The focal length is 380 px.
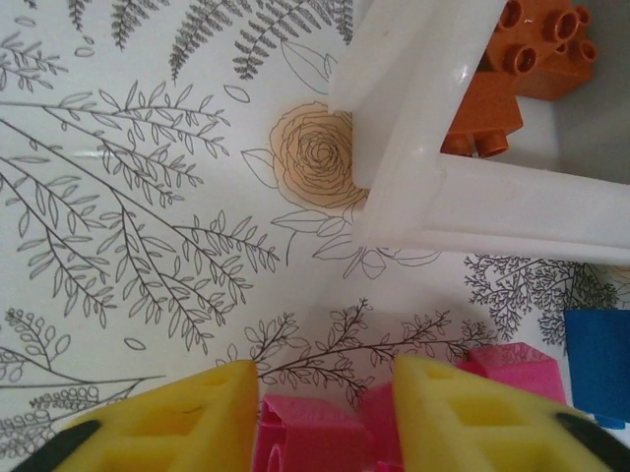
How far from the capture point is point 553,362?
108mm

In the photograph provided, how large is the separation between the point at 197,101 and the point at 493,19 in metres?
0.090

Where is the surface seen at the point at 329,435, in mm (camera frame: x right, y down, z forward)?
(2, 45, 86)

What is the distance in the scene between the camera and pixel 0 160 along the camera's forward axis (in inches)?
4.06

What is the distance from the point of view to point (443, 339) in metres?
0.136

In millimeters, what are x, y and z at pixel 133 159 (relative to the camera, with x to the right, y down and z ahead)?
(-55, -23, 114)

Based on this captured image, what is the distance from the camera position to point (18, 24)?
0.111 metres

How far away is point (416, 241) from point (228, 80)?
0.269 feet

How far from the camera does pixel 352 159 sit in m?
0.136

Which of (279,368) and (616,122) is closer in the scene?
(279,368)

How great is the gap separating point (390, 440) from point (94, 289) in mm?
91

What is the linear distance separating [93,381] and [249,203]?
6.6cm

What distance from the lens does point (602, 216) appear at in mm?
116

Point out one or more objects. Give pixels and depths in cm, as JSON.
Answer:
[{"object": "pink lego", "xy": [315, 433], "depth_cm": 8.5}]

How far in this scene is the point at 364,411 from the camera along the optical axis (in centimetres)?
12.1

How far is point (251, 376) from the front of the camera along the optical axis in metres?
0.088

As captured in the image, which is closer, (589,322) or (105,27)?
(105,27)

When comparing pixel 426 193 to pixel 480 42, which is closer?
pixel 480 42
